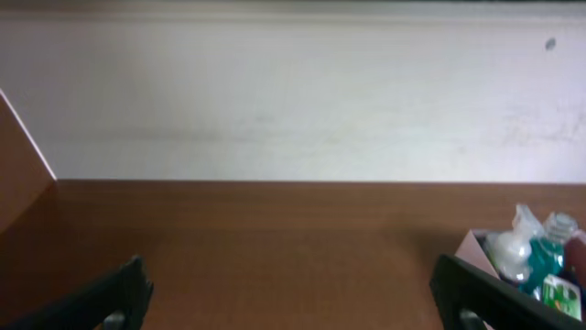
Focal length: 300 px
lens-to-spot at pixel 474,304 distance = 7.5 cm
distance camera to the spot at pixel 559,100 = 60.4 cm
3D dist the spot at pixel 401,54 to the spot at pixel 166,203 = 57.9 cm
